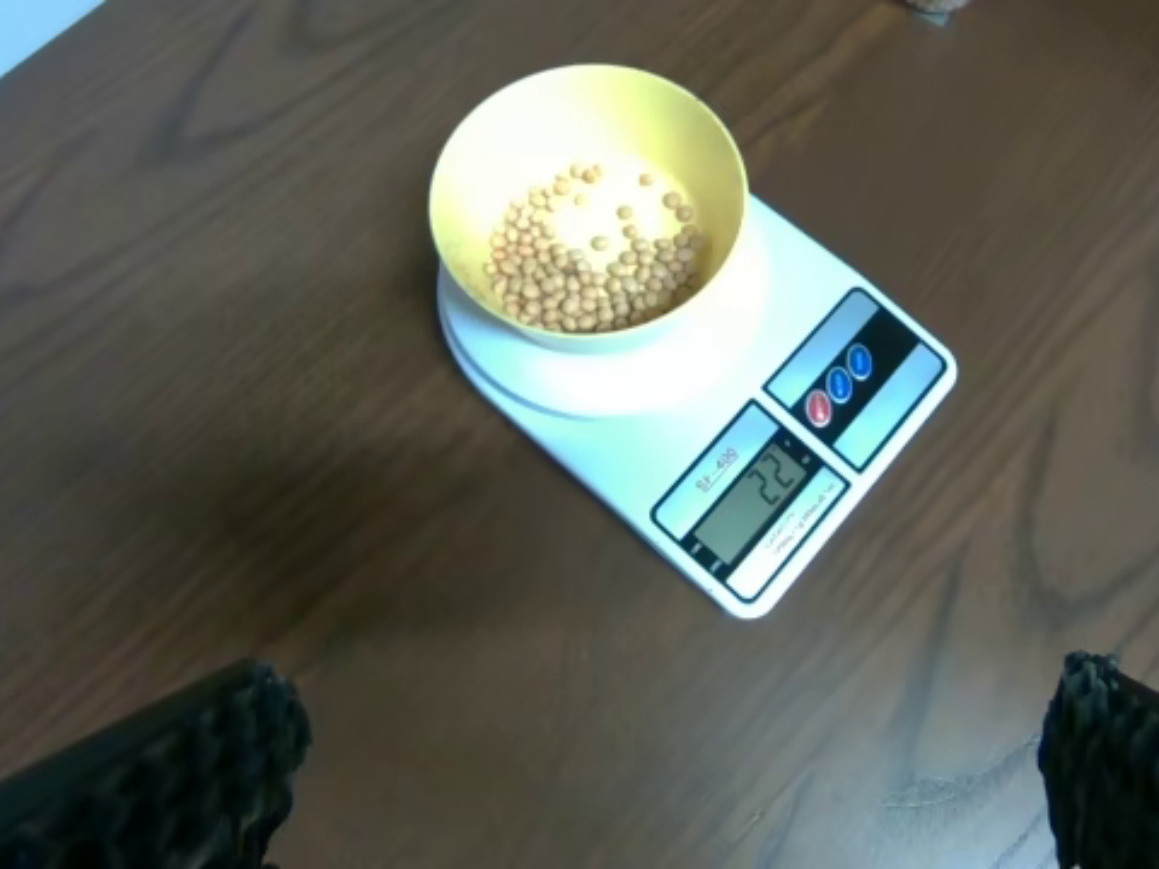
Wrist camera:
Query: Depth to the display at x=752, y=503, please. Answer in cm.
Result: 32.3 centimeters
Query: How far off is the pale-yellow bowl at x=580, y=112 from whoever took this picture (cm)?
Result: 32.5 centimeters
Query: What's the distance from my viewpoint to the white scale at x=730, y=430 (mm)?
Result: 329 millimeters
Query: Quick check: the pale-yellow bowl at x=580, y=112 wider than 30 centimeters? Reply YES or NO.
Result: NO
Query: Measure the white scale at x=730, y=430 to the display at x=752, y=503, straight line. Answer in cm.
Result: 3.2 centimeters
